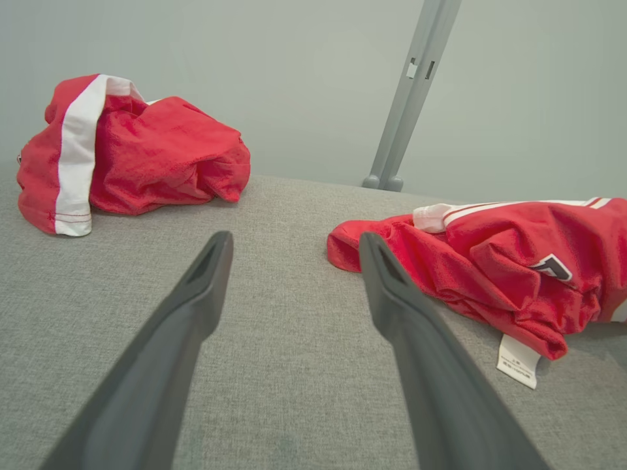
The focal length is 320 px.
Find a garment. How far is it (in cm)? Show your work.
Position in the image: (127, 155)
Endpoints: (19, 169), (224, 125)
Apparent span = sqrt((224 - 19)^2 + (169 - 125)^2) = 210 px
True span: about 17.7 cm
Distance from the camera = focal length * true span / apparent span = 320 * 17.7 / 210 = 27.0 cm
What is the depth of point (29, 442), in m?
0.14
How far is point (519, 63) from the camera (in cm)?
62.2
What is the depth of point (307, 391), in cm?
18.0
